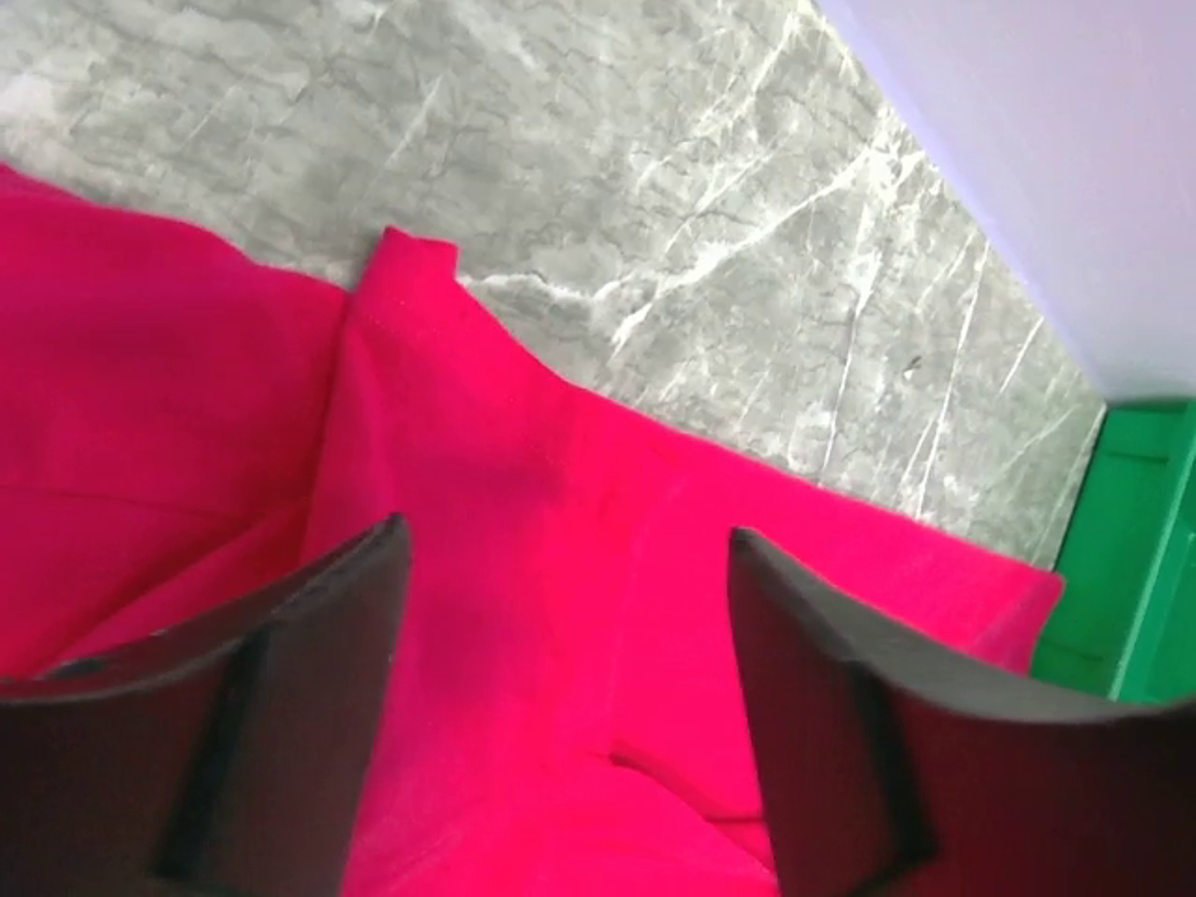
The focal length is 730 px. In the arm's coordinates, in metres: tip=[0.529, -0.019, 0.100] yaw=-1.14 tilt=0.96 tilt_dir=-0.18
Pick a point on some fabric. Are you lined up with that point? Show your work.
Fabric: at (213, 412)
Going straight down, the gripper lands at: (419, 487)
Offset right in the image ≈ -0.050 m
Offset up in the image ≈ 0.023 m
Image right, in the arm's axes = (cos(yaw), sin(yaw)) = (cos(-1.14), sin(-1.14)) = (0.418, -0.909)
Image up, in the arm's axes = (-sin(yaw), cos(yaw)) = (0.909, 0.418)
Move = offset right * image right + offset up * image up = -0.050 * (0.418, -0.909) + 0.023 * (0.909, 0.418) = (0.000, 0.055) m
Target = tip + move = (0.529, -0.019) + (0.000, 0.055) = (0.529, 0.036) m
Distance to move = sqrt(0.000^2 + 0.055^2) = 0.055 m
Lined up (within 0.02 m)? 0.055 >= 0.02, so no
